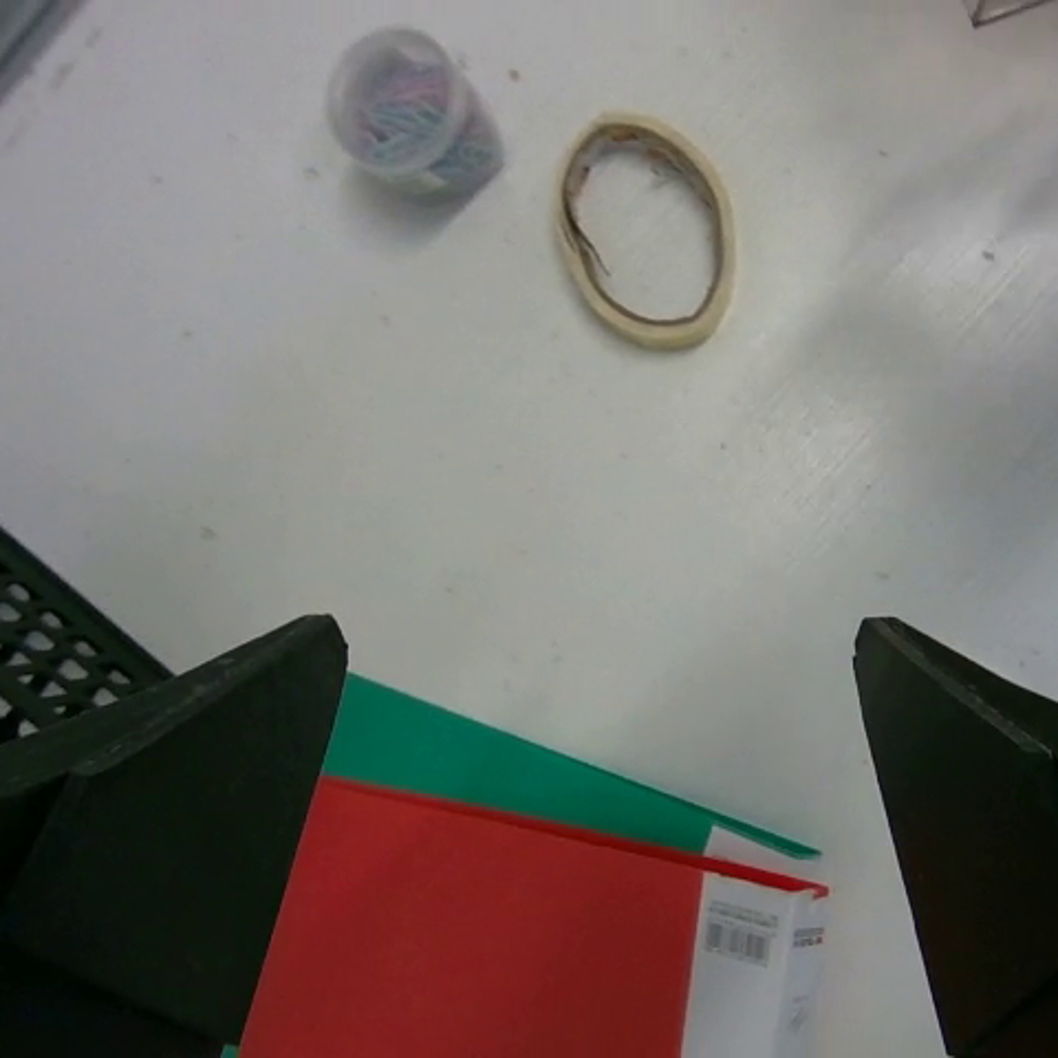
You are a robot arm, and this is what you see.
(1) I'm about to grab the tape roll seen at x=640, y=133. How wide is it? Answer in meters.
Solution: Around 0.077 m.
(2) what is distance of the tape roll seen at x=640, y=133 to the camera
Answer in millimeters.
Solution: Around 381 mm.
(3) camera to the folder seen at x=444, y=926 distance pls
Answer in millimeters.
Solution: Around 371 mm.
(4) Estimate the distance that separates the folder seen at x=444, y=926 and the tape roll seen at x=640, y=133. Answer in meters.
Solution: Around 0.359 m.
